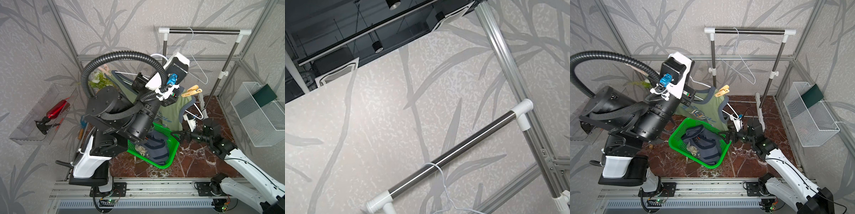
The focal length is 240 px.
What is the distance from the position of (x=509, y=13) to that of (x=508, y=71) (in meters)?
0.172

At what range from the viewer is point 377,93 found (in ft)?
2.352

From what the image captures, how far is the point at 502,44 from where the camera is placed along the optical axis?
0.874 meters

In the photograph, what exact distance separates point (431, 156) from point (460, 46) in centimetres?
36.3

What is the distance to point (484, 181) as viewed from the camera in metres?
0.806

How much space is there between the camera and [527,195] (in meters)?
0.854

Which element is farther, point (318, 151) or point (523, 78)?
point (523, 78)

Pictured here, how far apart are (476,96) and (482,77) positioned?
0.228 feet

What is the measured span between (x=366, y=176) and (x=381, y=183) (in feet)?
0.155

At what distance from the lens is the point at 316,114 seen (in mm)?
641

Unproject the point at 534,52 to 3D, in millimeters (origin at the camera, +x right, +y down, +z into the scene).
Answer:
(325, -151, 799)

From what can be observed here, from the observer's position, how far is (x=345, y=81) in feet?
2.248

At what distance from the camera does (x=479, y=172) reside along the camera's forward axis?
805 mm

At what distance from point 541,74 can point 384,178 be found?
582mm

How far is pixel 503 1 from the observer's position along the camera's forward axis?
2.692 feet

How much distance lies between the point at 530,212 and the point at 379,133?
59.9 centimetres

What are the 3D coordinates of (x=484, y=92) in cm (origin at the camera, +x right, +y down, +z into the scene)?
(19.3, -4.2, 85.7)

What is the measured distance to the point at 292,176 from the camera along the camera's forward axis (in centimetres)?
59.5

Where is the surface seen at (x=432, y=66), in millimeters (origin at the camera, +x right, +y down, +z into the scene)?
(9, -119, 796)
